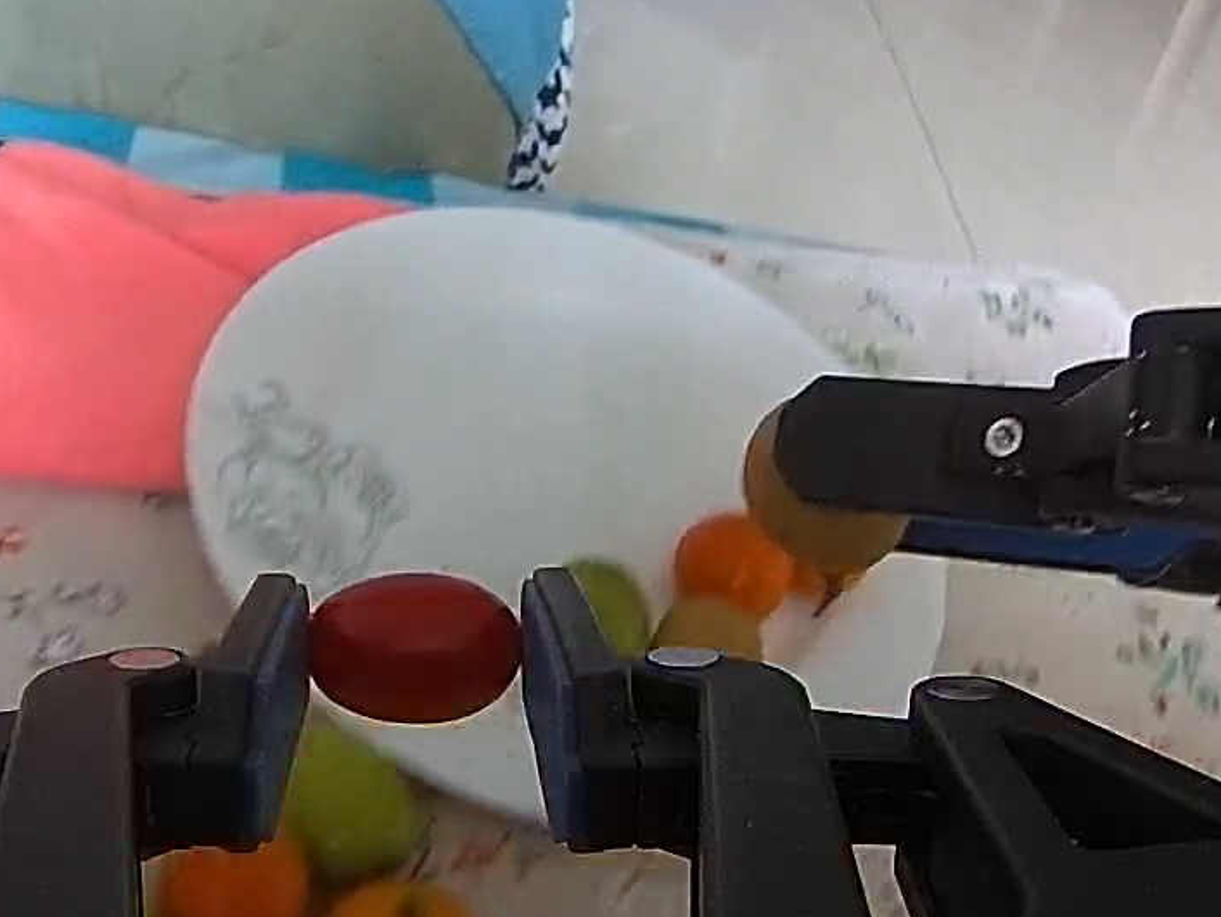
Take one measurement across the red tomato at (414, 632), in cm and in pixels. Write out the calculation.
True span ≈ 1.7 cm
Opposite edges: (414, 573), (414, 722)
Span in the image = 722 - 573 = 149 px
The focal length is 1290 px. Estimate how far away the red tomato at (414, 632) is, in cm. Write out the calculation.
Distance = focal length × true span / span in the image = 1290 × 1.7 / 149 = 14.7 cm
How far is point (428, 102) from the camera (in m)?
0.47
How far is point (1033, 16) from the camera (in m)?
1.78
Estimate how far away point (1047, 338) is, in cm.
46.2
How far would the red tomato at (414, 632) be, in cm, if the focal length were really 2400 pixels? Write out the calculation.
Distance = focal length × true span / span in the image = 2400 × 1.7 / 149 = 27.4 cm
